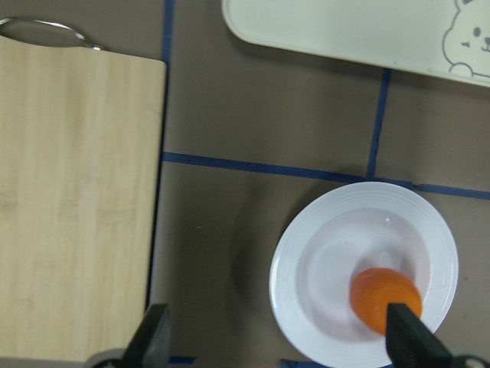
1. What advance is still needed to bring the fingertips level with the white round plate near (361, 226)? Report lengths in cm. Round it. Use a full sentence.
Looking down the gripper's axis, the fingertips are behind the white round plate near (361, 226) by 27cm.
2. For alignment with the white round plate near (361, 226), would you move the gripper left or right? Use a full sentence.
Compared with the jaws, the white round plate near (361, 226) is off to the right.
